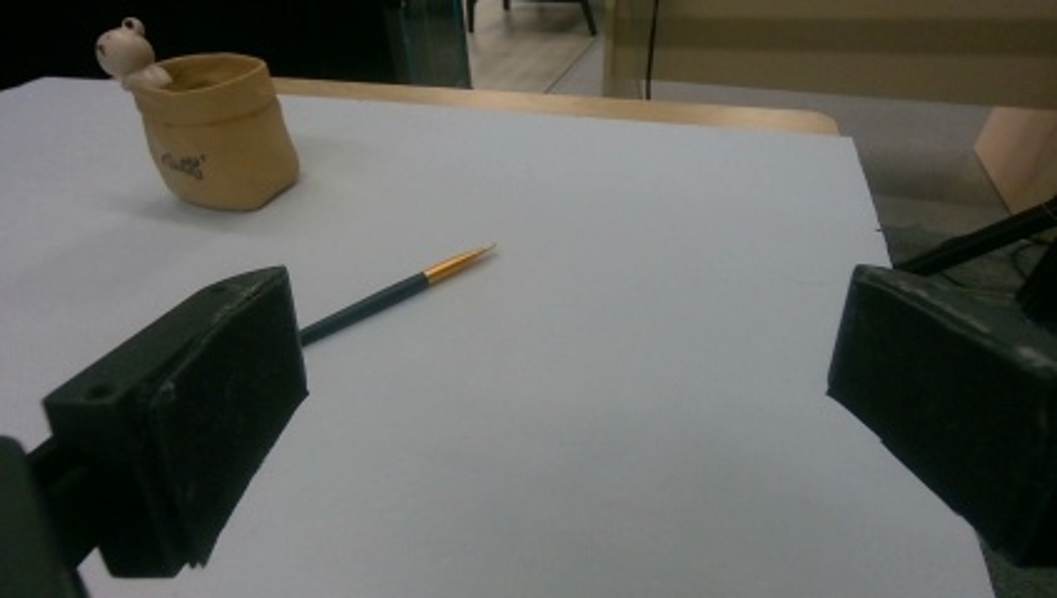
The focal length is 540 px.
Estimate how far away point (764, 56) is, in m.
1.424
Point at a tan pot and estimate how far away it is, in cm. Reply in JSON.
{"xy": [220, 130], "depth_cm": 30.9}
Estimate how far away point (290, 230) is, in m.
0.322
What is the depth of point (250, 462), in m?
0.073
